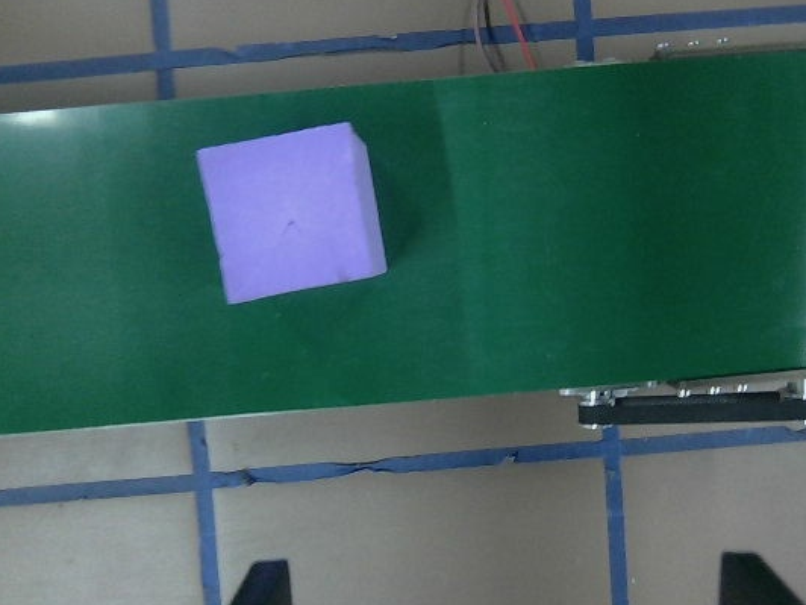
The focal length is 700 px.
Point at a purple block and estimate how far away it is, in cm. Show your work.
Pixel: (288, 196)
Edges: (213, 227), (373, 196)
Size in the image = sqrt((373 - 213)**2 + (227 - 196)**2) = 163 px
Actual size ~ 6.9 cm
Depth = focal length * actual size / size in the image = 700 * 6.9 / 163 = 29.6 cm
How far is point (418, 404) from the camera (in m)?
0.410
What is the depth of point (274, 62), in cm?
39.7
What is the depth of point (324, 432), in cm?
41.0
